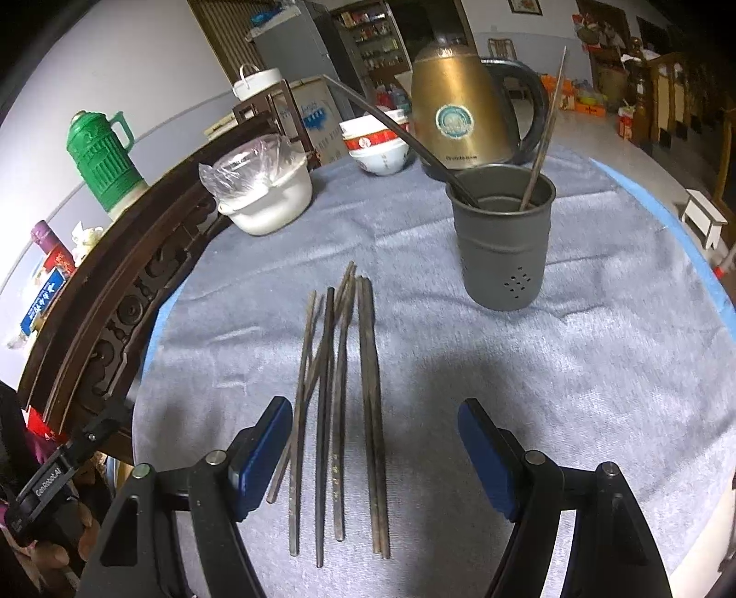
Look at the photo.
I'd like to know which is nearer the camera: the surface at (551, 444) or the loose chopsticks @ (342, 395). the surface at (551, 444)
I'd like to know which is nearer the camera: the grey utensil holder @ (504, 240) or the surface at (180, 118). the grey utensil holder @ (504, 240)
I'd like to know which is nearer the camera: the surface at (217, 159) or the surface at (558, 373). the surface at (558, 373)
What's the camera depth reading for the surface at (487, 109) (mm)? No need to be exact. approximately 269 mm
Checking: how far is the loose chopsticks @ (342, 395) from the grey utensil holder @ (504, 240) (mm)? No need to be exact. approximately 168 mm
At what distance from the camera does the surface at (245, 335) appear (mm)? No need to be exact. approximately 306 mm
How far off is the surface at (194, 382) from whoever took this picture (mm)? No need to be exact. approximately 292 mm
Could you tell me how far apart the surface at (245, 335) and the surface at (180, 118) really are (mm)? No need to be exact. approximately 1940 mm
